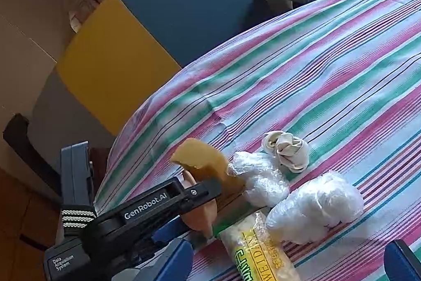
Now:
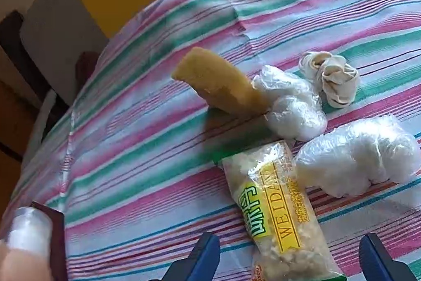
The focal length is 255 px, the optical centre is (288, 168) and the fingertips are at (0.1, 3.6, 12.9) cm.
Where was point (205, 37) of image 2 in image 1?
[190, 132]
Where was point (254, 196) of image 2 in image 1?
[242, 256]
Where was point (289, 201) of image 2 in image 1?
[267, 255]
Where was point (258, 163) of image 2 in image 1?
[243, 231]
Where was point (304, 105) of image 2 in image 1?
[266, 180]
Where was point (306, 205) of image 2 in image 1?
[280, 255]
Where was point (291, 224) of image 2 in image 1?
[270, 271]
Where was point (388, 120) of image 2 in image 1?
[327, 176]
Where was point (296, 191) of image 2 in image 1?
[271, 247]
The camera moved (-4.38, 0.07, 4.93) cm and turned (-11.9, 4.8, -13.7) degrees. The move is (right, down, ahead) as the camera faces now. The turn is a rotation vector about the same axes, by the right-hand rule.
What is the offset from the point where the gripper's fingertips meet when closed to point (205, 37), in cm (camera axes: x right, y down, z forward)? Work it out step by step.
Same point in image 1: (190, 132)
Lens distortion: too large to triangulate
Estimated depth ≈ 27.3 cm
Right of the camera ≈ -10.2 cm
Down from the camera ≈ -16.1 cm
From the fingertips = (right, down, depth) − fingertips = (-10.2, -16.1, 27.3) − (0.1, 3.6, 12.9) = (-10.3, -19.7, 14.4) cm
If I closed now, would that point be between the fingertips? no
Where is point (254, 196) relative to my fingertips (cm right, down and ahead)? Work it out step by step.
Same point in image 1: (242, 256)
Lens distortion: too large to triangulate
Estimated depth ≈ 14.9 cm
Right of the camera = (x − centre x) × depth ÷ focal length = (254 − 288) × 14.9 ÷ 255 = -2.0 cm
Down from the camera = (y − centre y) × depth ÷ focal length = (196 − 168) × 14.9 ÷ 255 = 1.6 cm
From the fingertips = (right, down, depth) − fingertips = (-2.0, 1.6, 14.9) − (0.1, 3.6, 12.9) = (-2.1, -2.0, 2.0) cm
If I closed now, would that point be between the fingertips? no
